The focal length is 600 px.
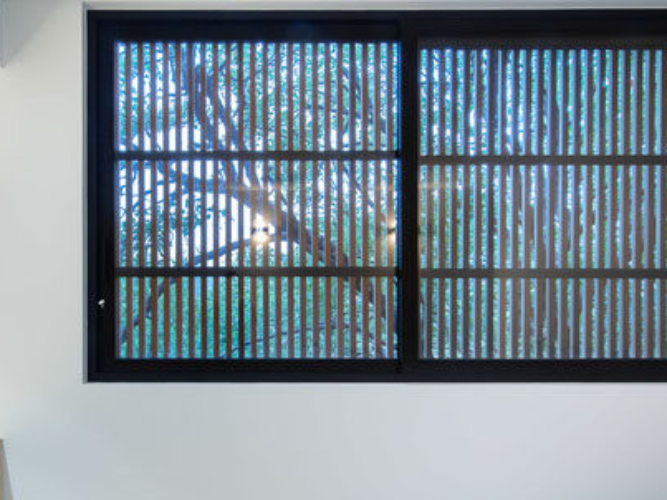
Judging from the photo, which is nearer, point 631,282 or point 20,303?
point 20,303

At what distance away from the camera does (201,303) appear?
8.61 feet

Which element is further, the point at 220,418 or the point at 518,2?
the point at 518,2

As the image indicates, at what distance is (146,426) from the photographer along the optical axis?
2.41 m

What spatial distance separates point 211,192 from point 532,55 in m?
1.58

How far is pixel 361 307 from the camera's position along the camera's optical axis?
2.74m

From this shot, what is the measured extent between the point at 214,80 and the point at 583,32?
65.7 inches

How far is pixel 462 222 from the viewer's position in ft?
9.36

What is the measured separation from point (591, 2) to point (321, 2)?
117 cm

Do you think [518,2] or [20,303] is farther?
[518,2]

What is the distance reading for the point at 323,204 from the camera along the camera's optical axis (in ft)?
9.07

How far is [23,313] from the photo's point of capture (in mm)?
2383

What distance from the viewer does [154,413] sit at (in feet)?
7.94

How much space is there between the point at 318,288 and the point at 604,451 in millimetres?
1419

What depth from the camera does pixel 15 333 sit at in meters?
2.37

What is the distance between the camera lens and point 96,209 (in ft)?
8.48

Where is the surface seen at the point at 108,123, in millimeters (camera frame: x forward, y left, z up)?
(2660, 1029, 571)

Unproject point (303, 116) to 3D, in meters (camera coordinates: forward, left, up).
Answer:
(2.80, 0.16, 0.59)

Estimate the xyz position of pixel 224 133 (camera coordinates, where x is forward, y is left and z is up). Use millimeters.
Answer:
(2732, 509, 519)

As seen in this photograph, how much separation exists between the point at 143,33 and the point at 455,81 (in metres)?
1.43

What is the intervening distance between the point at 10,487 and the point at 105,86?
1818mm
